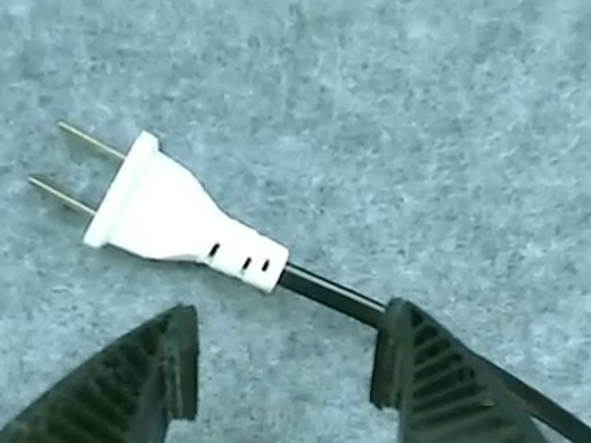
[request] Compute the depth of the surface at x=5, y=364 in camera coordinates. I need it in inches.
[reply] 6.0 in.
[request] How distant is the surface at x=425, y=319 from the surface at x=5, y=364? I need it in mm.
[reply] 92 mm.
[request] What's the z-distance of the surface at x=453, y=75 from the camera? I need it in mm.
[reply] 147 mm.
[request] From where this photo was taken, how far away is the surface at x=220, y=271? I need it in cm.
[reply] 15.2 cm.
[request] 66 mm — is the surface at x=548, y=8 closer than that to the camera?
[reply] No.
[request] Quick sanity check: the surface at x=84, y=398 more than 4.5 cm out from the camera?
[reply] Yes.
